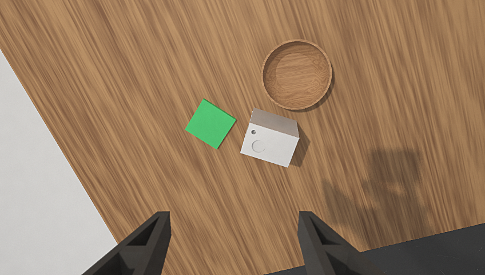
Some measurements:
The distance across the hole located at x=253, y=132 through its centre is 0.6 cm.
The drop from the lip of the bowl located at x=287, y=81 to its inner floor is 2.5 cm.
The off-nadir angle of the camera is 21°.
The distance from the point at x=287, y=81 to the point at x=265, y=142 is 9.9 cm.
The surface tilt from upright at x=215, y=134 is 90°.
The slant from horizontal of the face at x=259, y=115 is 90°.
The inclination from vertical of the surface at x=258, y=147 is 89°.
